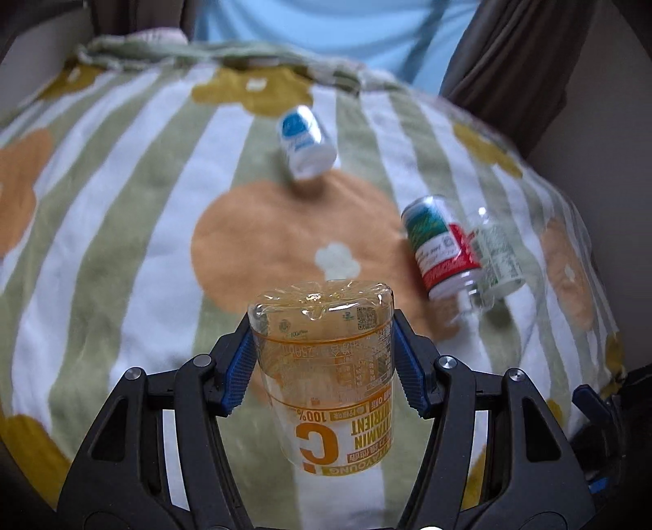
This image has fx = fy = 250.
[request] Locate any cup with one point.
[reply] column 330, row 367
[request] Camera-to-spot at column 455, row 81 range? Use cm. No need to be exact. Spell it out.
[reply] seventy-eight centimetres
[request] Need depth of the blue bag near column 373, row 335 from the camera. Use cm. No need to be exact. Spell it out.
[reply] blue bag not found
